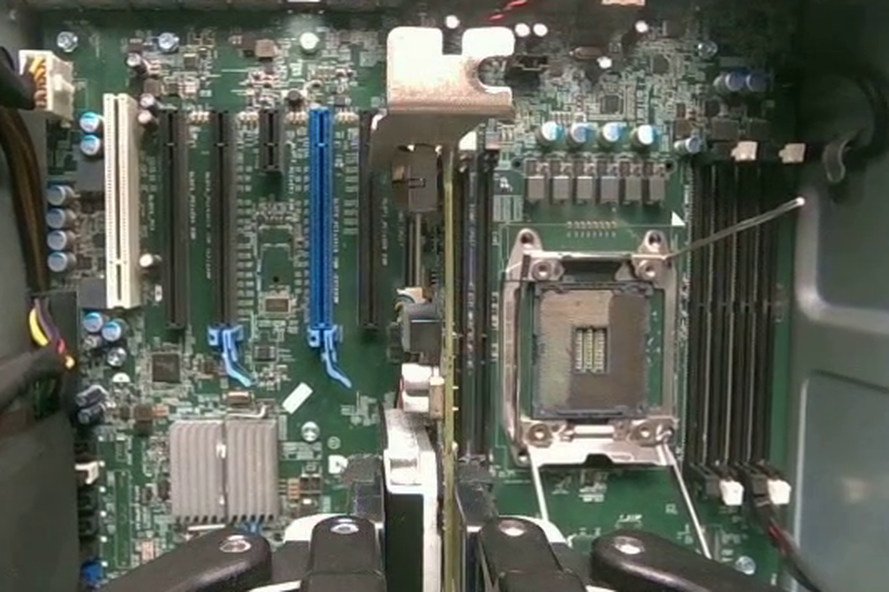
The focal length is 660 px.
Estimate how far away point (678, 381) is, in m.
0.286
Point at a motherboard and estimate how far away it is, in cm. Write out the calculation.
Position in the image: (254, 272)
Edges: (58, 277), (790, 270)
Size in pixels = √((790 − 58)² + (277 − 270)²) = 732 px
Real size ≈ 31.5 cm
Depth = focal length × real size / size in pixels = 660 × 31.5 / 732 = 28.4 cm
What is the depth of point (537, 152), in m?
0.279
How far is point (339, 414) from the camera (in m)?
0.281
